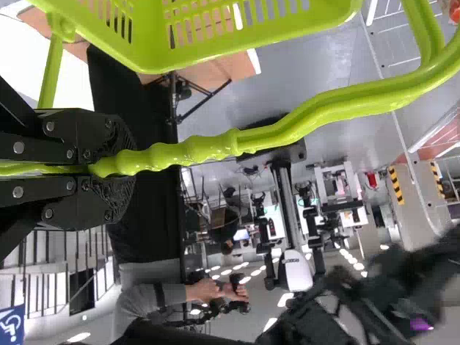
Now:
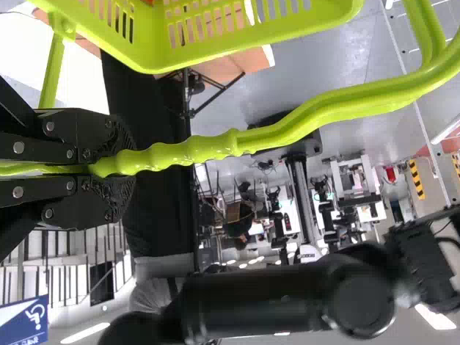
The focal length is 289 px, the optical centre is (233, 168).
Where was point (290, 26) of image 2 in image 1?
moved
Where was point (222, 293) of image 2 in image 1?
moved
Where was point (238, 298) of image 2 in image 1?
moved
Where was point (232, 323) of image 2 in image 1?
moved
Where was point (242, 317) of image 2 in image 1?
moved
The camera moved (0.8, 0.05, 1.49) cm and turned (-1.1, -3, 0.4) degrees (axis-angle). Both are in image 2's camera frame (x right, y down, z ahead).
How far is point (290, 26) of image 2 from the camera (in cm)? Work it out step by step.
Same point in image 1: it moved, so can't triangulate
Depth ≈ 31.6 cm
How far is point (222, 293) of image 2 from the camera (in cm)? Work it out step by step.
Same point in image 1: it moved, so can't triangulate
Depth ≈ 32.8 cm
